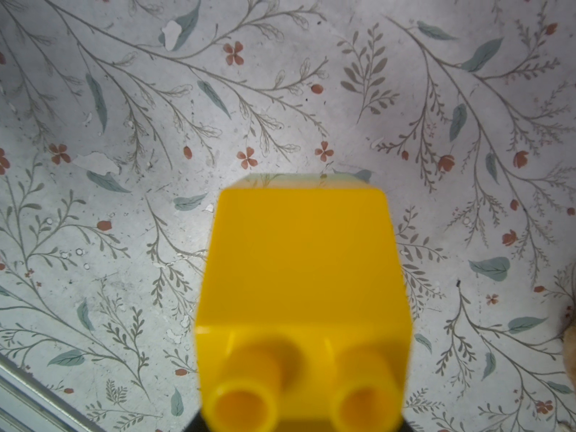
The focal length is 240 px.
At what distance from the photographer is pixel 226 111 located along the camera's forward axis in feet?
0.548

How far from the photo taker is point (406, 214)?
17.9cm

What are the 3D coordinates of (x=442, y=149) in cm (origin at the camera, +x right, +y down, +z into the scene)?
(11.0, -4.4, 16.6)

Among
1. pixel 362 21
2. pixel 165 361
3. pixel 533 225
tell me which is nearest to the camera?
pixel 362 21

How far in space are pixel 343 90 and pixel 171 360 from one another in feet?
0.811

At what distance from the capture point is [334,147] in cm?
16.9

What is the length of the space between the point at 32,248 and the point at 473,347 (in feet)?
1.212

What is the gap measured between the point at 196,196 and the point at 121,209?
58mm

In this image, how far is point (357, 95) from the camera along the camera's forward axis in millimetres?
161

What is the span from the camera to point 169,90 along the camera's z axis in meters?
0.165

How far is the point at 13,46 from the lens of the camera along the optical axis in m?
0.163

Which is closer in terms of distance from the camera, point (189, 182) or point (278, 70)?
point (278, 70)

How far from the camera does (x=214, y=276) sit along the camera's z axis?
0.065 meters

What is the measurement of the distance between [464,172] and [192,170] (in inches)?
7.78

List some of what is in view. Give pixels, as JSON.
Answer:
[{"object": "blurred yellow prong", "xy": [303, 269]}]

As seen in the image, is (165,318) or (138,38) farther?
(165,318)

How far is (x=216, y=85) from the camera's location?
16.3cm

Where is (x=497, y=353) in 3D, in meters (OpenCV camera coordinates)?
(0.184, 0.112, 0.205)
